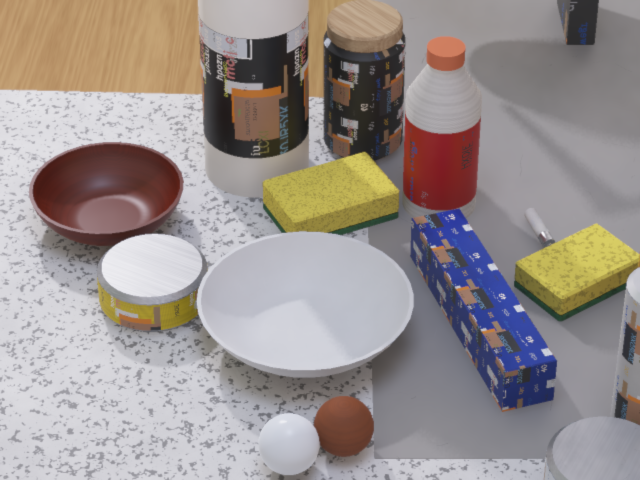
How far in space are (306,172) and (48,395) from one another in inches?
12.00

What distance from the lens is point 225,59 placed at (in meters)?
1.582

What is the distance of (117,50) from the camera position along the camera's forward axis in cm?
305.5

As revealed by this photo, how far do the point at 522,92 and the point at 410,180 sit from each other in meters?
0.213

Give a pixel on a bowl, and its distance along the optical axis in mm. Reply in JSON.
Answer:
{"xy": [305, 303], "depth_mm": 1544}

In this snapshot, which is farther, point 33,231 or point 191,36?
point 191,36

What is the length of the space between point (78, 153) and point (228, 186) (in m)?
0.127

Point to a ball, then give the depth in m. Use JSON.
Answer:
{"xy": [344, 426], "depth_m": 1.390}

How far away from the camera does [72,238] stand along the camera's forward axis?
1.579 metres

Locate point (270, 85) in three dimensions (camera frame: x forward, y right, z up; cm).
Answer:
(159.3, -3.9, 12.3)

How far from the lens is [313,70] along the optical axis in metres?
3.012

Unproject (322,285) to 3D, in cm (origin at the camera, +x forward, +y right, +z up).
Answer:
(155.4, 0.2, -3.5)

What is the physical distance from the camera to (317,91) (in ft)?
9.734

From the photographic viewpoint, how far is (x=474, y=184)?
1.625 meters

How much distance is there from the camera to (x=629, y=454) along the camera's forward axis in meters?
1.369

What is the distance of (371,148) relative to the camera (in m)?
1.684

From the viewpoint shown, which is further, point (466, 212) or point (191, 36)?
point (191, 36)

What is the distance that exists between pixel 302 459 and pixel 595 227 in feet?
1.143

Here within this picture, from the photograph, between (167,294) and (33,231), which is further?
(33,231)
